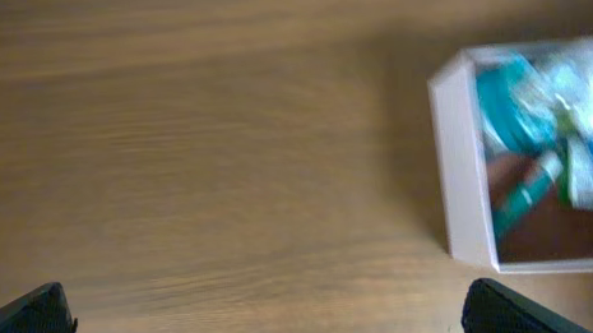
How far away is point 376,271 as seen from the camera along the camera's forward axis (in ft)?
1.463

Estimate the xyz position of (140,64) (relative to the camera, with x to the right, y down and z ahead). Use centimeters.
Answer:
(-18.2, -11.9, 47.0)

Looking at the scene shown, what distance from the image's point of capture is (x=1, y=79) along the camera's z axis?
0.465 metres

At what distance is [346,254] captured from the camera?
0.448m

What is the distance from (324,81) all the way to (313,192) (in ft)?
0.415

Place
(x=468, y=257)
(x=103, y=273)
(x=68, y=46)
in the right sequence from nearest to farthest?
(x=468, y=257)
(x=103, y=273)
(x=68, y=46)

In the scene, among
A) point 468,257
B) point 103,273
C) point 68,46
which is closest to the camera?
point 468,257

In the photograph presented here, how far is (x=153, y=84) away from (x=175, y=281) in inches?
8.74

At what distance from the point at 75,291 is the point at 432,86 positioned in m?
0.453

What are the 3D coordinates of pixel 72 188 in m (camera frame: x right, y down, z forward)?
(-0.252, 0.024, 0.451)

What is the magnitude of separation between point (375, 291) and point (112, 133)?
33.8 cm

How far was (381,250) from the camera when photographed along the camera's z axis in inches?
17.67

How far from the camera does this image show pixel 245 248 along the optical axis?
17.58 inches

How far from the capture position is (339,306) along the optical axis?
441 mm

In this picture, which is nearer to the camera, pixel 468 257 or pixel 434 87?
pixel 468 257

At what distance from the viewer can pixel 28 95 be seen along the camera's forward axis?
0.464 metres

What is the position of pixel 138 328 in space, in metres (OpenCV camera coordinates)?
(-0.168, 0.172, 0.433)

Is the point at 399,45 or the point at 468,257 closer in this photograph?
the point at 468,257

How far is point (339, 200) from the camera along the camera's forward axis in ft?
1.492

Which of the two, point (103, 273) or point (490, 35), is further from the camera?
point (490, 35)

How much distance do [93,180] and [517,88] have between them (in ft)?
1.395

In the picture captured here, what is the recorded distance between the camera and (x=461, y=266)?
448 millimetres

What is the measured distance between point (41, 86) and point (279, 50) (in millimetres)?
283
